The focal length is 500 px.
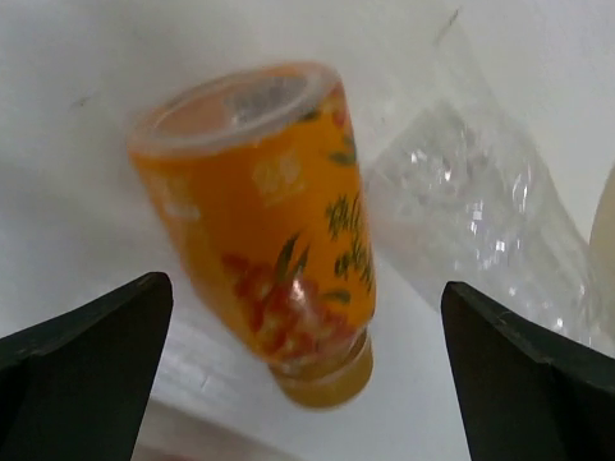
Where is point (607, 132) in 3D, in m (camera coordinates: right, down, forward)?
(0.149, -0.049, 0.243)

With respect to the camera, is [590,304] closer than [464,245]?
No

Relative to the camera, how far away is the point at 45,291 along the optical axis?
6.76 inches

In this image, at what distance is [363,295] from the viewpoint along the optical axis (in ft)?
0.50

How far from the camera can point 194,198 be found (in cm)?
12.4

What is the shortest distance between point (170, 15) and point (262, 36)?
3.0 cm

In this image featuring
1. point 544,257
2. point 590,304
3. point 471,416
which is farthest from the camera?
point 590,304

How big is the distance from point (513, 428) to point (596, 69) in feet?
0.65

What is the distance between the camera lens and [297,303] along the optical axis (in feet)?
0.46

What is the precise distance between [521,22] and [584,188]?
97mm

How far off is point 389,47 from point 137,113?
3.65 inches

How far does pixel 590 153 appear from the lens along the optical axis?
0.799 feet

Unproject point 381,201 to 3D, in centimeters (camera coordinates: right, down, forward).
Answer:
(3.1, -1.2, 20.8)

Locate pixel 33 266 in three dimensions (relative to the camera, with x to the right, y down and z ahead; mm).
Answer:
(-90, 12, 167)

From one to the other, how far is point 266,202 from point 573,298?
0.23 metres

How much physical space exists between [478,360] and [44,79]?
0.469 ft

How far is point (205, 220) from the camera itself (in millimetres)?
127

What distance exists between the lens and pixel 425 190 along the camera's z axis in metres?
0.21

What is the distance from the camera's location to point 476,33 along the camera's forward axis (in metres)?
0.20

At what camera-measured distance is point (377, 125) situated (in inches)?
7.68

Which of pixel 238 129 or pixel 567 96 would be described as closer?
pixel 238 129

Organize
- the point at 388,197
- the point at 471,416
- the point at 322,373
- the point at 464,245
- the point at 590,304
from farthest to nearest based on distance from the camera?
1. the point at 590,304
2. the point at 464,245
3. the point at 388,197
4. the point at 322,373
5. the point at 471,416

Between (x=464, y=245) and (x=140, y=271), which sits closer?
(x=140, y=271)
